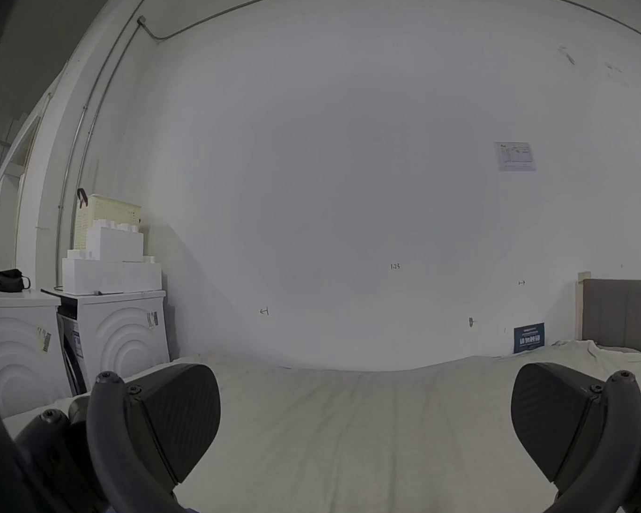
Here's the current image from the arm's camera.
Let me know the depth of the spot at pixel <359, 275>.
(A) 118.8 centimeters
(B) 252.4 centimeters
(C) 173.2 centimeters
A
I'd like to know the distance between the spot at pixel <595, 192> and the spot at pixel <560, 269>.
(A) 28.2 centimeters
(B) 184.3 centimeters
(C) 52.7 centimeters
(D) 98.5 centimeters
C
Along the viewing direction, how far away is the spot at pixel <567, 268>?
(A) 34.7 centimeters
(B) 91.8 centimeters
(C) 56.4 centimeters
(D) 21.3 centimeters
B
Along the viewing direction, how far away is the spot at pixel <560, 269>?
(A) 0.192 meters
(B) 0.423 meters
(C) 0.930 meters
C
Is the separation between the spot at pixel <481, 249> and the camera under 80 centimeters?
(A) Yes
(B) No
B
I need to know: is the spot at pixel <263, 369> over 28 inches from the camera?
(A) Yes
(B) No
A
